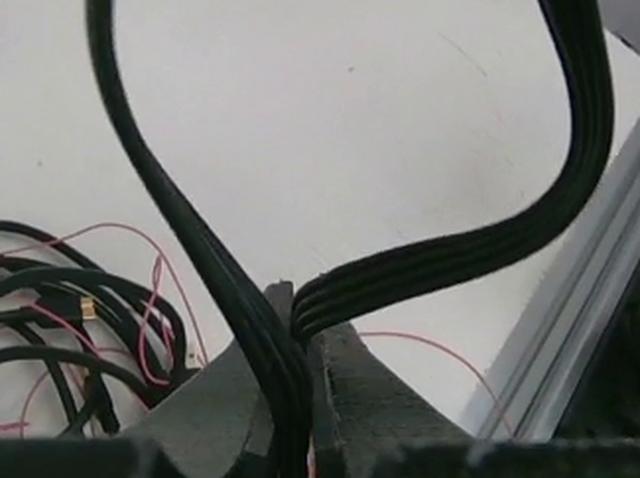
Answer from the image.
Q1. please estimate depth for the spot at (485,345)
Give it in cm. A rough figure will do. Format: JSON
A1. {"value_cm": 45}

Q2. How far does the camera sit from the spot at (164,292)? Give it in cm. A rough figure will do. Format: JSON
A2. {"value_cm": 40}

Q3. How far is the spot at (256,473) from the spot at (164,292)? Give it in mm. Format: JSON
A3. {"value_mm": 338}

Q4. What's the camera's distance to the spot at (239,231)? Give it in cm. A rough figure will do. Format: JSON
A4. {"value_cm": 43}

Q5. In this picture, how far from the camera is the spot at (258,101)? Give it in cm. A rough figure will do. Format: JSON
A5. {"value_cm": 48}

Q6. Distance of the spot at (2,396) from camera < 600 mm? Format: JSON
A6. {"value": true}

